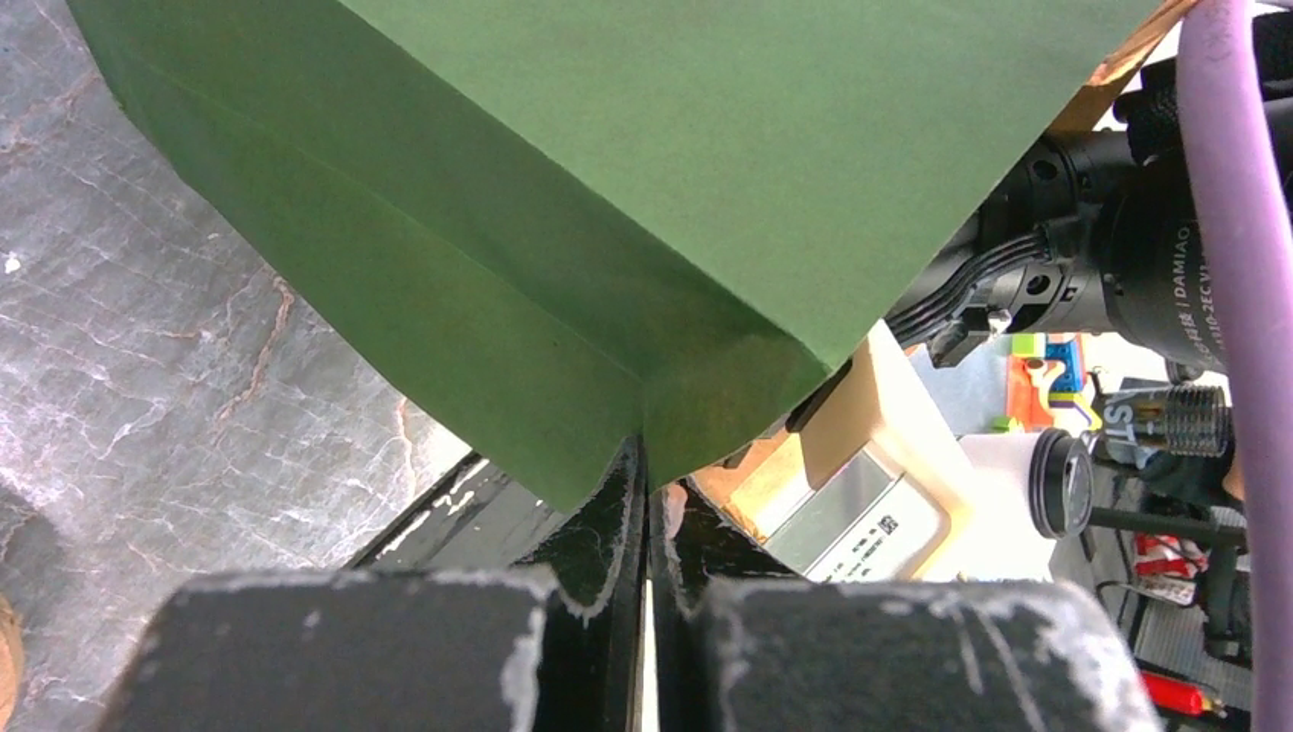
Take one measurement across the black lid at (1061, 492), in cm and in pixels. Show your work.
True size ≈ 8.3 cm
Edge pixels: (1061, 430), (1061, 537)
Apparent size = 537 − 430 = 107 px
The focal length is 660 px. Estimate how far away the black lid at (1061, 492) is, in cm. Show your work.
Depth = focal length × true size / apparent size = 660 × 8.3 / 107 = 51.2 cm
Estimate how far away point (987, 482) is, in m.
0.533
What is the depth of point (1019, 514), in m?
0.515
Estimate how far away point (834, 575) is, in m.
0.126
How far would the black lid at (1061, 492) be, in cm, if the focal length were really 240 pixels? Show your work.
Depth = focal length × true size / apparent size = 240 × 8.3 / 107 = 18.6 cm
